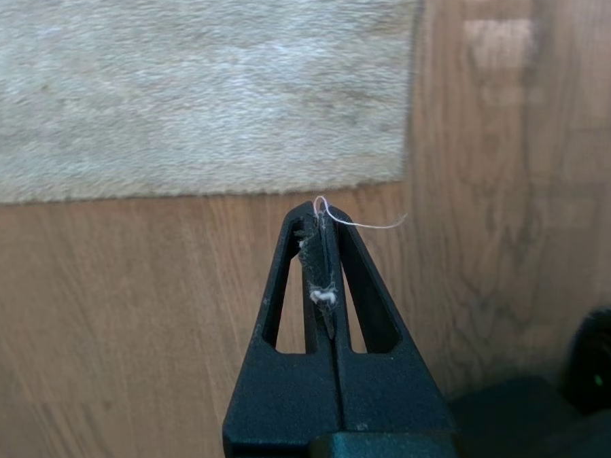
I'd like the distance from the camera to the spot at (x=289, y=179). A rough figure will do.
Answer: Close to 42 cm.
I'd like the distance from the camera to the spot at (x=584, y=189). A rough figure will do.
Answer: Close to 46 cm.
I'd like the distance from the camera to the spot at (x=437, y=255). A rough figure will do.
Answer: Close to 49 cm.
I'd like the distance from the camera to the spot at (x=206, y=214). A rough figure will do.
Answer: Close to 46 cm.
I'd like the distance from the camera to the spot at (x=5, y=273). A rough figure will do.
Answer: Close to 49 cm.
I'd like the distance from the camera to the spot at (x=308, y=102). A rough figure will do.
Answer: Close to 40 cm.
